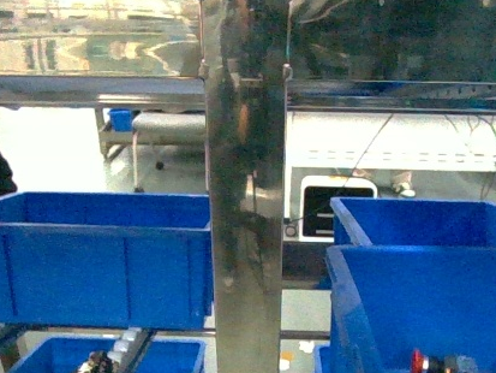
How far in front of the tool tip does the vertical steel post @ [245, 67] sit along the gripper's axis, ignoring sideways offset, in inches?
roughly 5.8 in
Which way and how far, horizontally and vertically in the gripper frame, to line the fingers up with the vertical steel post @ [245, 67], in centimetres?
left: 2.0 cm, up: 3.4 cm
